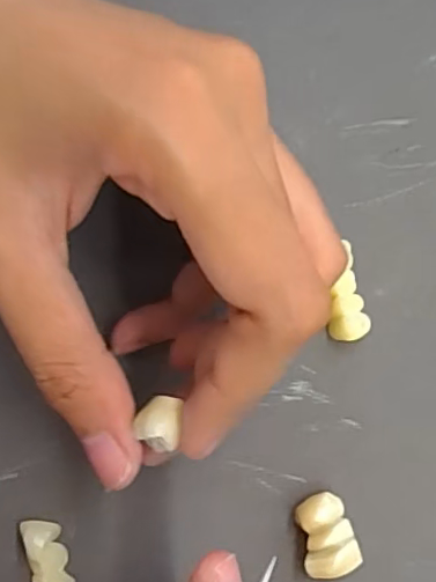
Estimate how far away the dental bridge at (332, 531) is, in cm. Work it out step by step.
Opposite edges: (310, 495), (340, 579)
Real span ~ 2.3 cm
Span in the image = sqrt((340 - 310)**2 + (579 - 495)**2) = 89 px
Focal length ~ 650 px
Distance = focal length * real span / span in the image = 650 * 2.3 / 89 = 16.8 cm
